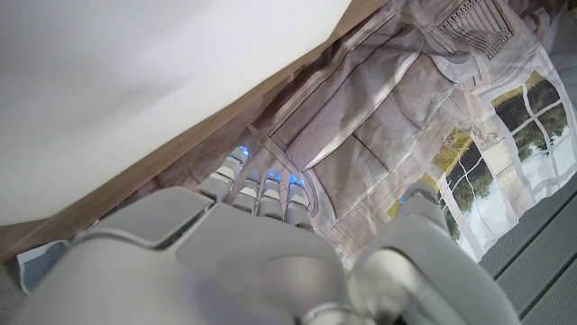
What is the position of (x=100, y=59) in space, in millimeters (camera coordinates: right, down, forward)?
(-145, -77, 151)

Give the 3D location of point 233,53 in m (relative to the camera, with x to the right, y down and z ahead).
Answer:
(-0.076, -0.137, 0.257)

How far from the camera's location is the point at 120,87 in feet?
0.601

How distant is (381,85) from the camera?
0.599m

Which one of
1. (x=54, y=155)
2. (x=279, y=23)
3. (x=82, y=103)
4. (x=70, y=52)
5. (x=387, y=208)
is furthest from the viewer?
(x=387, y=208)

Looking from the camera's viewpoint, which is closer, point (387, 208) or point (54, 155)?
point (54, 155)

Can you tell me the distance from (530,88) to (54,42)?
1.111 m

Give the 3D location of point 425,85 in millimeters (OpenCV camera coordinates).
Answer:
(424, -246, 633)

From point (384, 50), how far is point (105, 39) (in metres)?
0.692

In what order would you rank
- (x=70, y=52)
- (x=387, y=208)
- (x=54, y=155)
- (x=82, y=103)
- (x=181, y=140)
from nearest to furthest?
(x=70, y=52) → (x=82, y=103) → (x=54, y=155) → (x=181, y=140) → (x=387, y=208)

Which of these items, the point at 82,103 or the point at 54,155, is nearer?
the point at 82,103

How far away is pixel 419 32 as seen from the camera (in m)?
0.631

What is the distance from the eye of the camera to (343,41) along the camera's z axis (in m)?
0.618

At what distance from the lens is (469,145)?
0.601 m

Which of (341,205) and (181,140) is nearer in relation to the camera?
(181,140)

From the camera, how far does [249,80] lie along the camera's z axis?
35.9cm

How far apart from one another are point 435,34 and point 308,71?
0.431 metres

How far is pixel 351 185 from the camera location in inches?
22.99

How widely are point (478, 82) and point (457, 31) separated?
16.6cm

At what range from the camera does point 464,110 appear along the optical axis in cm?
64.6

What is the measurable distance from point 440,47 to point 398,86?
6.92 inches

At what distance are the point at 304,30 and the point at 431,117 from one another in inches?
19.87

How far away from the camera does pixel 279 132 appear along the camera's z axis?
1.754 feet
